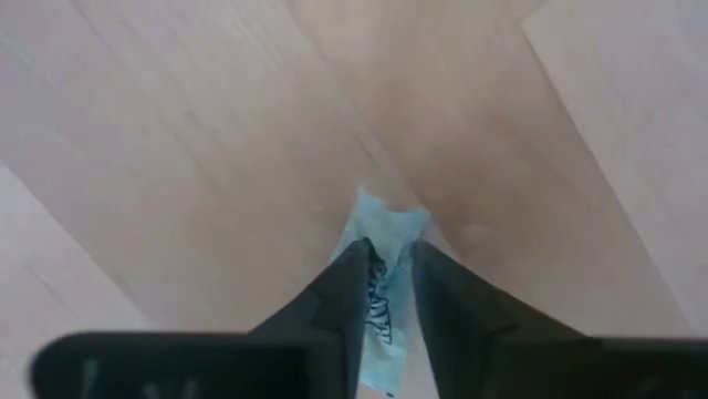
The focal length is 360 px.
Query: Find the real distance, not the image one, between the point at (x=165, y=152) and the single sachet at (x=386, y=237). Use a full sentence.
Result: The point at (x=165, y=152) and the single sachet at (x=386, y=237) sit about 6.7 centimeters from each other.
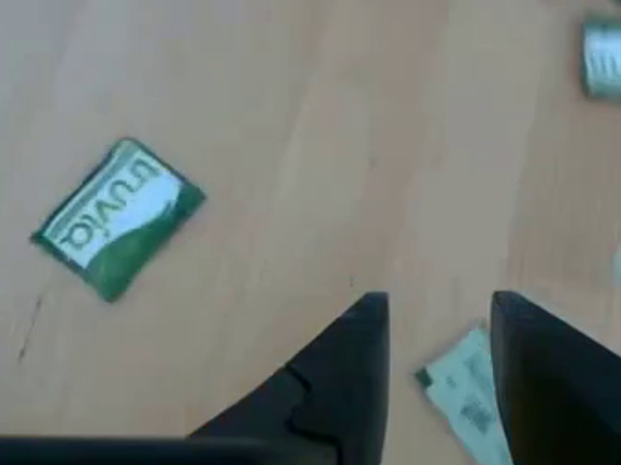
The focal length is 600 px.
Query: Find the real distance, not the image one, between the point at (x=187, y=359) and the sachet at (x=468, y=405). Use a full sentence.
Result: The point at (x=187, y=359) and the sachet at (x=468, y=405) sit about 10.4 centimeters from each other.
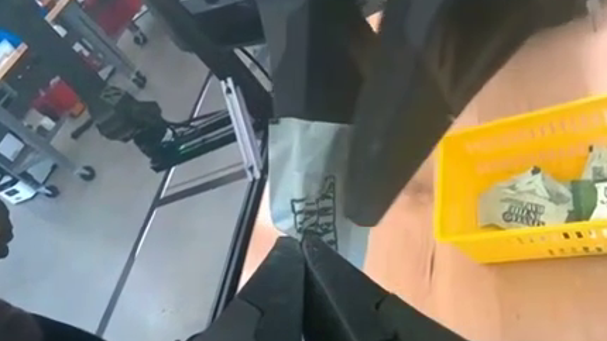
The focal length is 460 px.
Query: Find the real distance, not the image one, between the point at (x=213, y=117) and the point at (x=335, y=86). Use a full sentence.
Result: The point at (x=213, y=117) and the point at (x=335, y=86) sit about 73.2 centimeters from each other.
